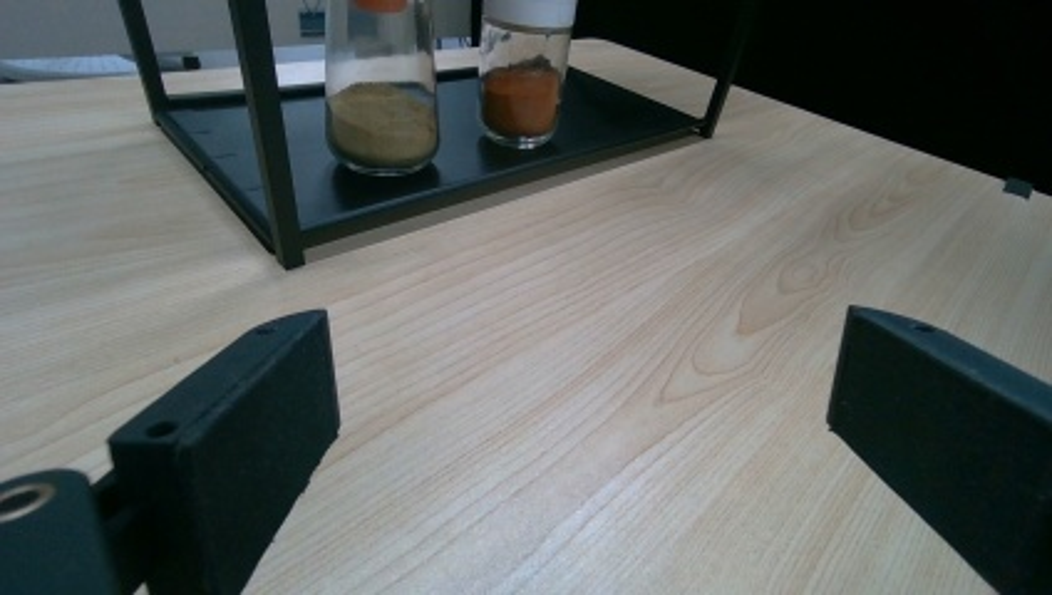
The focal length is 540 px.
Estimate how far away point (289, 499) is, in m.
0.080
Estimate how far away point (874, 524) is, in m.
0.216
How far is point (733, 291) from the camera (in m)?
0.337
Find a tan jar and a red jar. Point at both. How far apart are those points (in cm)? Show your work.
Tan jar: at (380, 85), depth ≈ 33.0 cm
Red jar: at (524, 75), depth ≈ 40.2 cm
Offset in the image plane ≈ 9.5 cm
Depth offset = 40.2 − 33.0 = 7.2 cm
Distance = √(offset in the image plane² + depth offset²) = √(9.5² + 7.2²) = 11.9 cm
